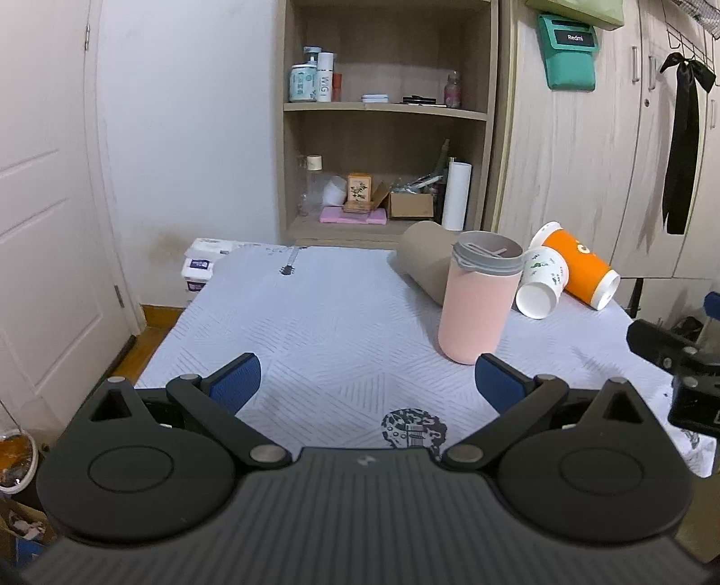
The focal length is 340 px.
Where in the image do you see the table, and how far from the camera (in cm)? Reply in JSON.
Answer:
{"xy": [315, 315], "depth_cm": 35.5}

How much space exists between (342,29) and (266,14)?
0.287m

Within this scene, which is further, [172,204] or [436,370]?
[172,204]

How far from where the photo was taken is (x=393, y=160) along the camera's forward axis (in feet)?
3.200

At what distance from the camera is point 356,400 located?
0.255 m

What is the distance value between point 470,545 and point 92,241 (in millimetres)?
1434

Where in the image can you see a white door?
(45,203)

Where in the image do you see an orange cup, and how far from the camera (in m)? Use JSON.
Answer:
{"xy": [581, 270], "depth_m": 0.387}

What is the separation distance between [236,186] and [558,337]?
1080mm

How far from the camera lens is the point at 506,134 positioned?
628mm

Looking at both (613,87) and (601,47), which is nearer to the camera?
(601,47)

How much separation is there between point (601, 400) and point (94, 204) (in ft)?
4.807

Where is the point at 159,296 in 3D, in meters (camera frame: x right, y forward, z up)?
(-0.919, 1.304, -0.088)

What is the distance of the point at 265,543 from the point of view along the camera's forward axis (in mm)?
36

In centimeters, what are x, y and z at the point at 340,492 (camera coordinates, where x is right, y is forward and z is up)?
(-0.4, 4.9, -3.7)

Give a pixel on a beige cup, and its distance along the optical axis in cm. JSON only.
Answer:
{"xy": [425, 263], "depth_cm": 37.3}

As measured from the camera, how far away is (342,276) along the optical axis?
43.5 centimetres

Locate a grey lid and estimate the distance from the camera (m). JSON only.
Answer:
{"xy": [488, 263], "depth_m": 0.241}

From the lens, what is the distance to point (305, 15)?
71.8cm

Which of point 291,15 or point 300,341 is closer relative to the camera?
point 300,341

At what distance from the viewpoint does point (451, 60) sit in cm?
81.6

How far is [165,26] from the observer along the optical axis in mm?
785
